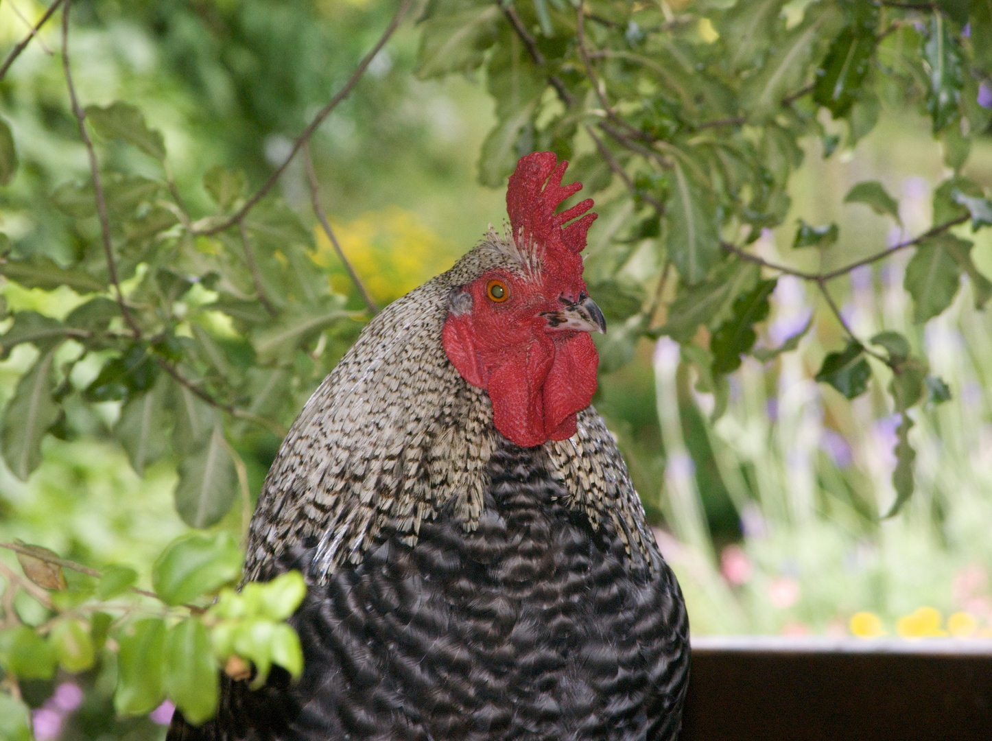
distance the thin twig located at [331, 232] to the green leaf located at [691, 228]: 0.23 metres.
breadth of the green leaf located at [691, 228]: 0.03 metres.
longest side of the green leaf located at [691, 228]: 0.07 metres.
